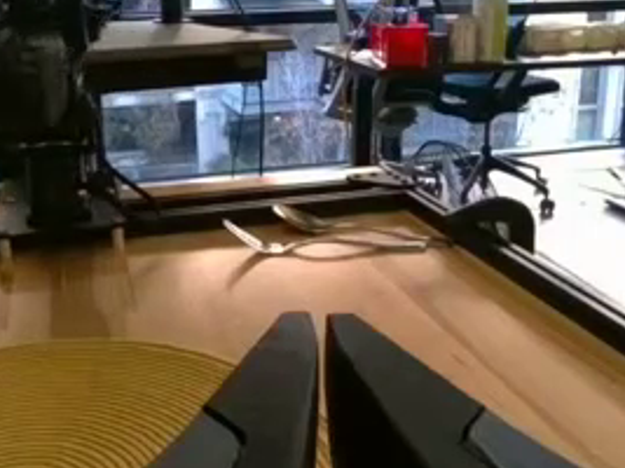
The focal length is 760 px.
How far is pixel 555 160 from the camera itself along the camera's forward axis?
3.93 metres

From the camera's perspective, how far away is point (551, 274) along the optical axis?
613 mm

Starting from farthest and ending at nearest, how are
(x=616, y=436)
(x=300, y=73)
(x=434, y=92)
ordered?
1. (x=300, y=73)
2. (x=434, y=92)
3. (x=616, y=436)

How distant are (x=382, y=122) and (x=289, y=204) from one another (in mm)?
2363

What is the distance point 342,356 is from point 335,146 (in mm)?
3489

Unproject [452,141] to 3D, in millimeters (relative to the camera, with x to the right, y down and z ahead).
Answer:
(626, -419, 3483)

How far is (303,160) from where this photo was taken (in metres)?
3.53

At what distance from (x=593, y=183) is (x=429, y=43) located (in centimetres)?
161.0

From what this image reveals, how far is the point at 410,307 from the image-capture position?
0.59 meters

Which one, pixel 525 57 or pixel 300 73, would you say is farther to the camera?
pixel 300 73

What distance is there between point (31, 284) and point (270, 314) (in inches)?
8.23

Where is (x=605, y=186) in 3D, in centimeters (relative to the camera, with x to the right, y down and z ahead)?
(133.9, -22.3, 360.3)

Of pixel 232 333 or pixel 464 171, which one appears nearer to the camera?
pixel 232 333

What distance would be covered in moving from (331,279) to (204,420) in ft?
1.85

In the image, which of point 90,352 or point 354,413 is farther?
point 90,352

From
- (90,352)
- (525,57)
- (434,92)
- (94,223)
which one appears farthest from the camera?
(434,92)

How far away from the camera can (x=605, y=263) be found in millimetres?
2807

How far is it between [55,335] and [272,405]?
0.50 metres

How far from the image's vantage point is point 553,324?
564mm

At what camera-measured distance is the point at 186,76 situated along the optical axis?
3.613 feet

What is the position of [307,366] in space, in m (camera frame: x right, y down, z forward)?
(-0.001, 0.015, 0.087)

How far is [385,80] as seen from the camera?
8.115 ft

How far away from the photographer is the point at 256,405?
0.08 m
